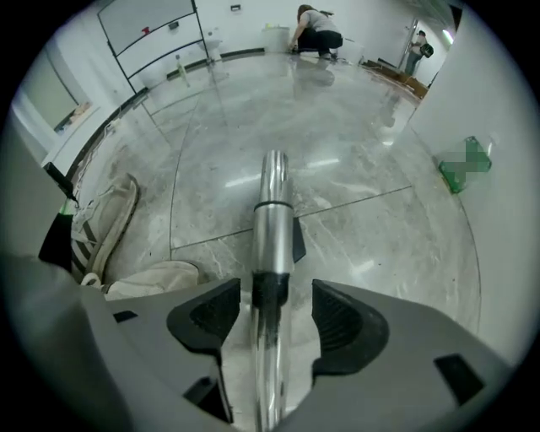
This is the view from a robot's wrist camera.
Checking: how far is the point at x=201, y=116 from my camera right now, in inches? 9.7 in, roughly.
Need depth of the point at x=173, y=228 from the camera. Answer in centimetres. That's 14.6 cm.
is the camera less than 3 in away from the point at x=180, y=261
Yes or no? No.
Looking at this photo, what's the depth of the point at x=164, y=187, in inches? The camera is 6.7 in from the point at x=164, y=187.
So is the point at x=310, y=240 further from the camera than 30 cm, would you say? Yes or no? No.
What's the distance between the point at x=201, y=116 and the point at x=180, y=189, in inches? Roughly 9.0 in in a straight line.
